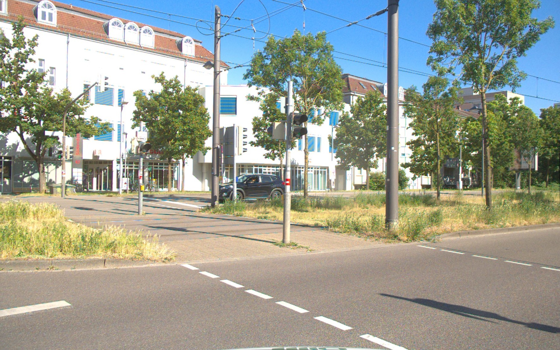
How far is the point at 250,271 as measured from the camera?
759 cm

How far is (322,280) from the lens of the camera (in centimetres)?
704

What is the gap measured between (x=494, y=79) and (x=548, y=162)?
181ft

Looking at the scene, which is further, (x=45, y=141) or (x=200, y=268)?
(x=45, y=141)

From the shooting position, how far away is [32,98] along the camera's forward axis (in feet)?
114

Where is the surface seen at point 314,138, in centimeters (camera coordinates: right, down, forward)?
(367, -388, 5759)

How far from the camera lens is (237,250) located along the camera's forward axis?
9541 mm

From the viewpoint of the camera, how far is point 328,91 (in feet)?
82.3

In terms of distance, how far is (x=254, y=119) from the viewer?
4201 cm

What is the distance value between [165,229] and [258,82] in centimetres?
1066

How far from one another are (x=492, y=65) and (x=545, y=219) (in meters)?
5.38

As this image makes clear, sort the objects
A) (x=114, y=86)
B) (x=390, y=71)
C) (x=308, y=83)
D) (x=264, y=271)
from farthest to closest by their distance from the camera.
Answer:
(x=114, y=86) → (x=308, y=83) → (x=390, y=71) → (x=264, y=271)

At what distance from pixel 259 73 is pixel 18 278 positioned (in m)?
16.0

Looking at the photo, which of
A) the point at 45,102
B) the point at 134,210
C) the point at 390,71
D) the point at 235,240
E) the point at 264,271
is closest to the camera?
the point at 264,271

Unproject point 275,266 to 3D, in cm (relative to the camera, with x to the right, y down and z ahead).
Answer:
(-16, 152, 799)

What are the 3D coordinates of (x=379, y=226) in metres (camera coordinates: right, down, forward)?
(2.55, 1.40, 12.64)

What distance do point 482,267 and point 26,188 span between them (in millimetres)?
40922

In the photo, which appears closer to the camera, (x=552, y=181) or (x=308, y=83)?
(x=308, y=83)

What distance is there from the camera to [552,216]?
16.4 m

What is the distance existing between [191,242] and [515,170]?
196 feet

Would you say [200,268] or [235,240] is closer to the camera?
[200,268]

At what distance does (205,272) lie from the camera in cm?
730

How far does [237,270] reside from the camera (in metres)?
7.53
